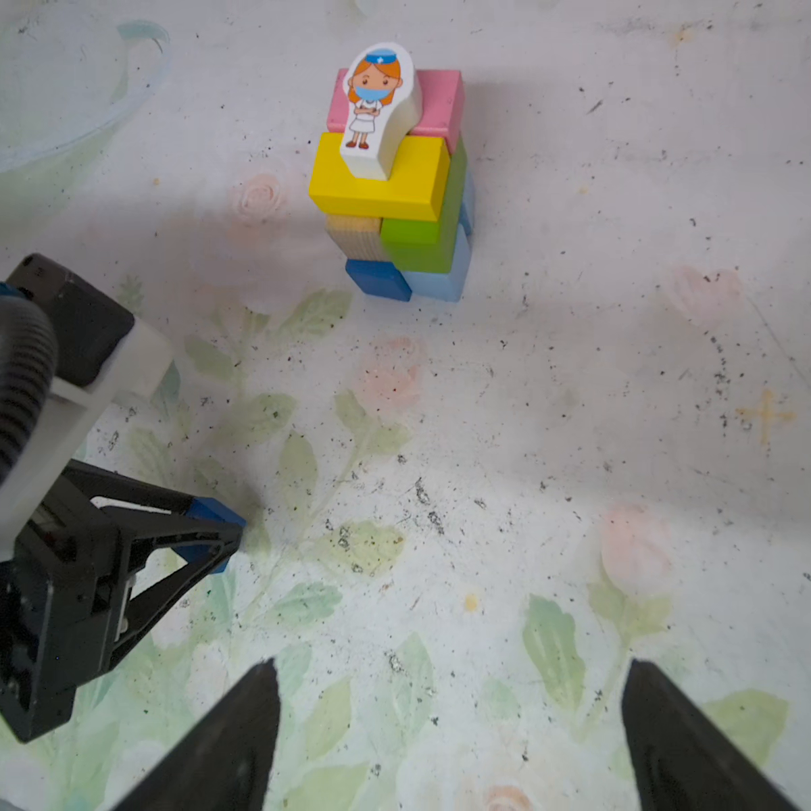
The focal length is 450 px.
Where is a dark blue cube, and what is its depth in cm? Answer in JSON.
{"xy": [376, 277], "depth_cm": 25.1}
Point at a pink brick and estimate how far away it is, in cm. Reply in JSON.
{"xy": [439, 82], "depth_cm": 20.3}
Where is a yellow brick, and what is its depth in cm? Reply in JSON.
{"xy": [407, 195], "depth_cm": 19.8}
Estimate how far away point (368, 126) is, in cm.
18.9
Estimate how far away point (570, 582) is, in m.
0.23
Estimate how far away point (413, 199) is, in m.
0.20
